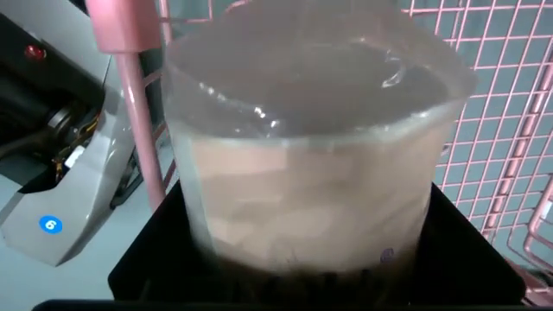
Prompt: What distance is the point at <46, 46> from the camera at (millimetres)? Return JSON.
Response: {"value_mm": 496}

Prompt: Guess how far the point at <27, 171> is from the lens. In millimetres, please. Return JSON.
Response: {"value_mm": 703}

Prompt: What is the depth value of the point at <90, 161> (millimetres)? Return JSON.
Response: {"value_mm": 607}

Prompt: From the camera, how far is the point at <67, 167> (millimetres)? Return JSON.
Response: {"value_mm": 675}

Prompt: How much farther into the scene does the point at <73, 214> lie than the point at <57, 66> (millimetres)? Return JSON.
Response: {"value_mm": 140}

